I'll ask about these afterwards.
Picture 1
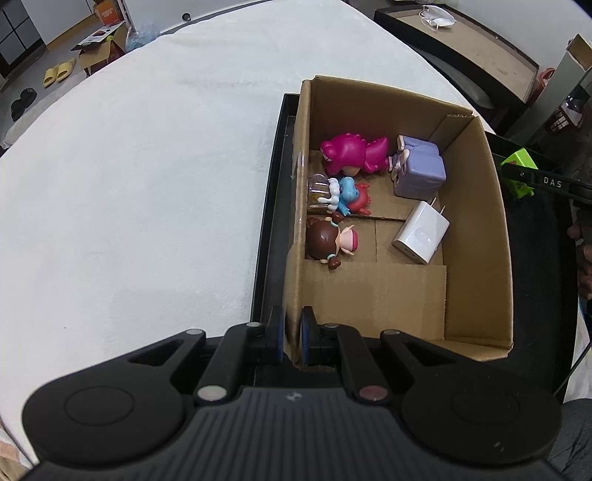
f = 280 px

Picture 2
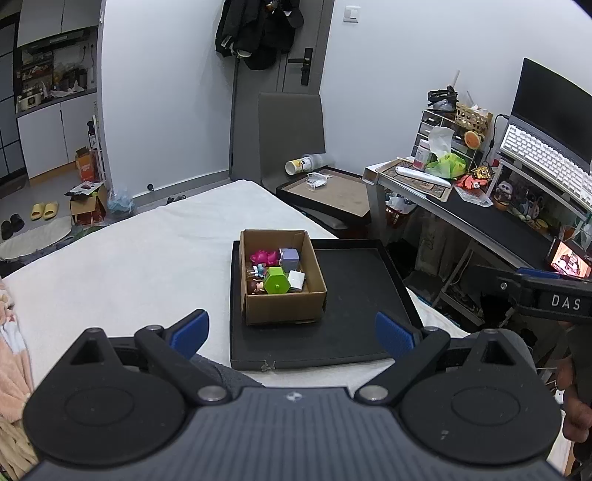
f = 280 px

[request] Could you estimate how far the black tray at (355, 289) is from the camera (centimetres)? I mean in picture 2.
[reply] Maybe 63.4 cm.
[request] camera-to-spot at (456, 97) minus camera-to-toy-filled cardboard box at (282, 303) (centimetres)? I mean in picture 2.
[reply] 25.3 cm behind.
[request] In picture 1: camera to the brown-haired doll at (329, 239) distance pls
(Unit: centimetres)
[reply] It's 21.0 cm away.
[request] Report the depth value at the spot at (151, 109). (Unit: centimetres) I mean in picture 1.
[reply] Estimated at 29.5 cm.
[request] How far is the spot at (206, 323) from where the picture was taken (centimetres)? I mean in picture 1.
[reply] Looks like 22.3 cm.
